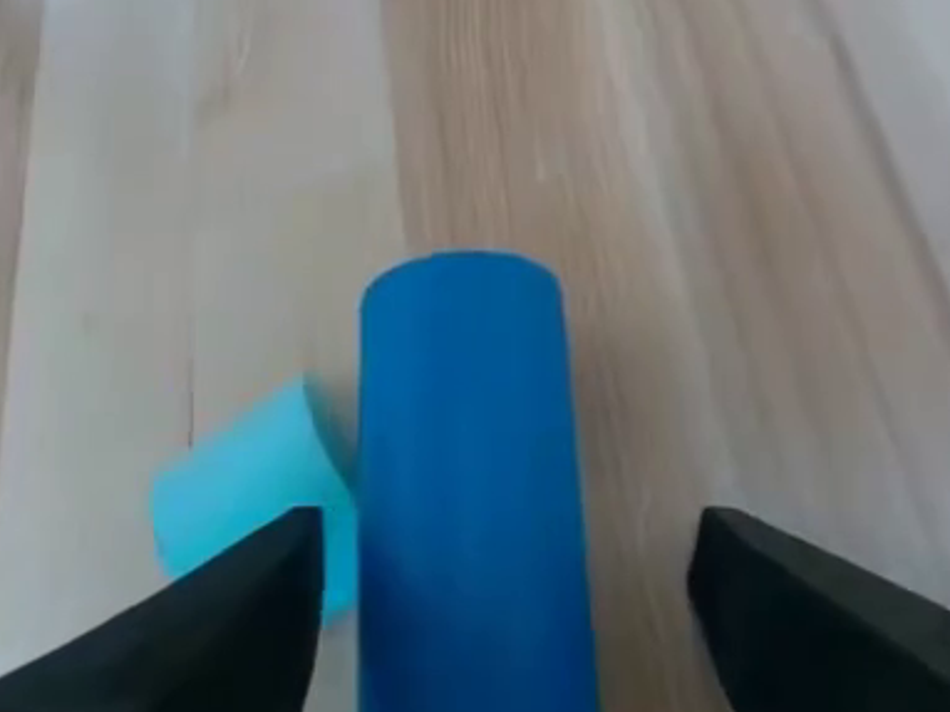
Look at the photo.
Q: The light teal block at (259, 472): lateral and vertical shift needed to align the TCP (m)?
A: left by 0.036; up by 0.009
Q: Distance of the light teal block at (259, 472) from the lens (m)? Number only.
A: 0.109
